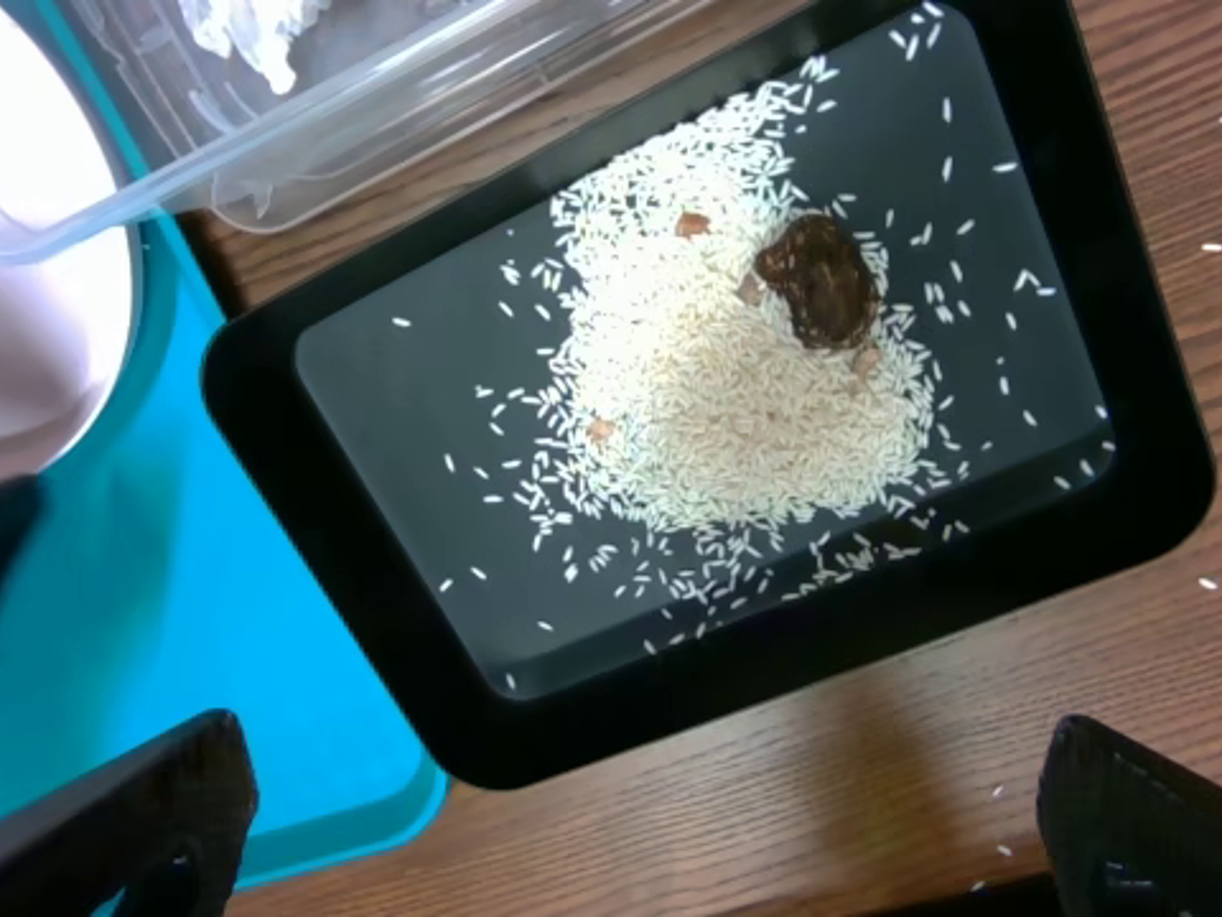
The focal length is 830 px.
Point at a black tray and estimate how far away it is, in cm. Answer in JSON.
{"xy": [347, 406], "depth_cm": 29.6}
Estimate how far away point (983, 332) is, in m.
0.270
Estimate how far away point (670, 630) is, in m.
0.315
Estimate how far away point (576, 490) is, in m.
0.299
